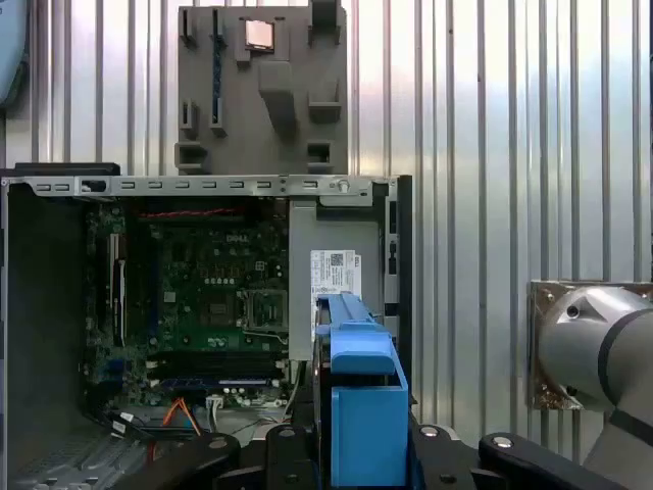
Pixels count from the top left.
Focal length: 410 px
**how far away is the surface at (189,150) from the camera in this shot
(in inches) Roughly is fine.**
18 in

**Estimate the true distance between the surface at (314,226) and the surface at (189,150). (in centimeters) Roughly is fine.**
21 cm

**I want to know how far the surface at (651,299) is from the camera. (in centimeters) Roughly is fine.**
50 cm

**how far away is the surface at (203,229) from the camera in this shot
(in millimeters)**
482 mm

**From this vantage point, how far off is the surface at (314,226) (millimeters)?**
344 mm

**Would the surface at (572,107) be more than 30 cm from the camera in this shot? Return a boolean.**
True

